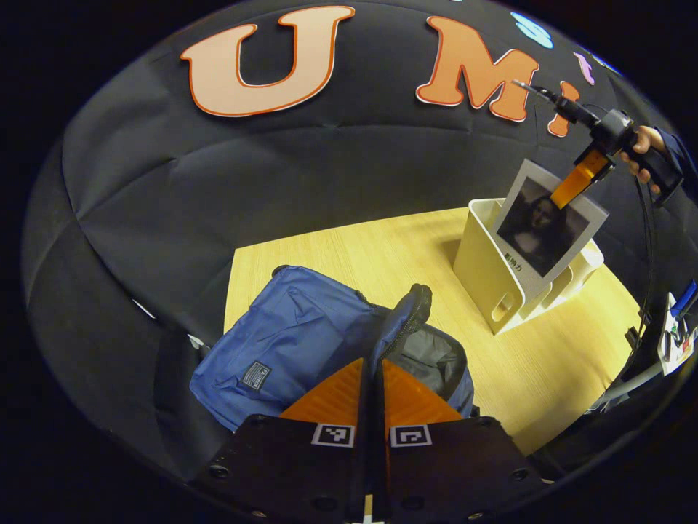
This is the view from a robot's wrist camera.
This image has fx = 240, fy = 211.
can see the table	yes
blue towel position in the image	no blue towel in view
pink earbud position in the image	not found
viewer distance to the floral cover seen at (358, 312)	not visible
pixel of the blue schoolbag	(288, 342)
